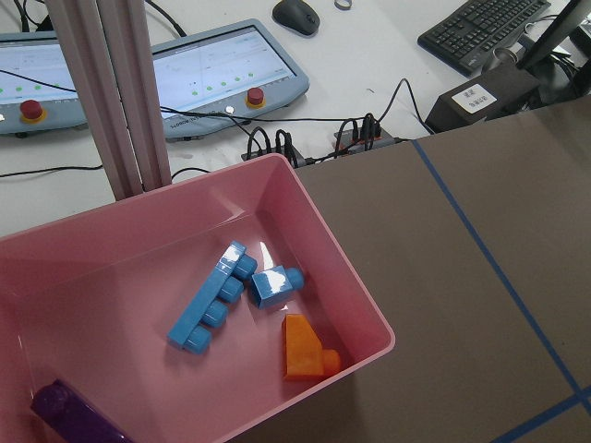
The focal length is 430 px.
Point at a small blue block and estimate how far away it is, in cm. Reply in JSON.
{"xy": [271, 285], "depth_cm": 47.1}
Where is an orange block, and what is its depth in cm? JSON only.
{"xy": [308, 362], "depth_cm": 43.5}
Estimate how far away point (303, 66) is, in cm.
88.0
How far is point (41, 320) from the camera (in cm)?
44.7
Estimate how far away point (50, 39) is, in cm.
76.7
